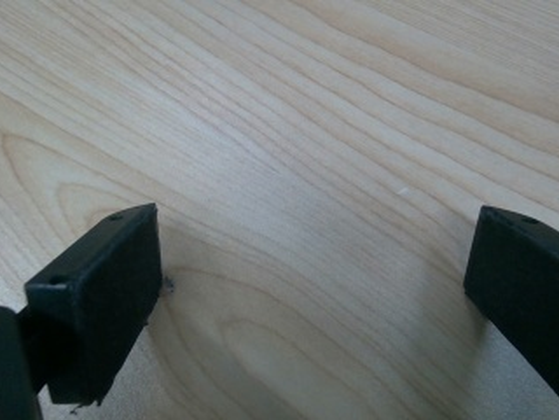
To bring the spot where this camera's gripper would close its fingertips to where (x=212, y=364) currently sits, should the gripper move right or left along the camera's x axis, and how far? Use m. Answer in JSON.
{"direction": "left", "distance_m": 0.024}

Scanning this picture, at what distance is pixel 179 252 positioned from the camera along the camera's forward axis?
10.6cm

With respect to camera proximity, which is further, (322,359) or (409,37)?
(409,37)

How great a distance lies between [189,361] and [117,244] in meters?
0.039

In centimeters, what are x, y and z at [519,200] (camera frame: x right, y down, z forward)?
(7.2, -0.3, 11.4)

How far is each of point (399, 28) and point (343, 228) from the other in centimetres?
9.1

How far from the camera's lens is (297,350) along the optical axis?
0.094 meters

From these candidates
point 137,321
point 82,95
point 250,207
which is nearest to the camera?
point 137,321

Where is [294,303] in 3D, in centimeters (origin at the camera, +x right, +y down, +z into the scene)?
(0.4, 2.5, 10.0)

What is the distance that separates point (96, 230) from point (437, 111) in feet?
0.368

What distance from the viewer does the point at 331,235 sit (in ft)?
0.356

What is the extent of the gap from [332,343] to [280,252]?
2.8 cm

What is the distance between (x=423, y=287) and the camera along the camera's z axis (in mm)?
102

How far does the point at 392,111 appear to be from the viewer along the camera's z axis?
0.426 feet

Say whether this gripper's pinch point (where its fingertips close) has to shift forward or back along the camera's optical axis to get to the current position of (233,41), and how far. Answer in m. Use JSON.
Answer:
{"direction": "forward", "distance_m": 0.033}

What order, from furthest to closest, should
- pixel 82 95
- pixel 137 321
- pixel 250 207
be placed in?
pixel 82 95, pixel 250 207, pixel 137 321

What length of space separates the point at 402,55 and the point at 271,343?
0.114m

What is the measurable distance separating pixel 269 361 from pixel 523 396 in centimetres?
6.1

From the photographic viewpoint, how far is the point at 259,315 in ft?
0.323

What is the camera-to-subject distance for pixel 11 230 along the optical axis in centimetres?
10.9

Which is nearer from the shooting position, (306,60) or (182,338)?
(182,338)

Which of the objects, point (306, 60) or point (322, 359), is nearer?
point (322, 359)

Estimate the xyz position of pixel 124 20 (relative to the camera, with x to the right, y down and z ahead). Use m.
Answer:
(-0.062, -0.077, 0.152)

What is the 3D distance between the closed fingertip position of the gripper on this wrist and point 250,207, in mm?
18

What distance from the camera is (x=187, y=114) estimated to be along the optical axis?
0.129 metres

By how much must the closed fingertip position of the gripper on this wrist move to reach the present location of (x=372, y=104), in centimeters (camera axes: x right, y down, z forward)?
(2.5, -4.3, 1.9)

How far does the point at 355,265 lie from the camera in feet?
0.343
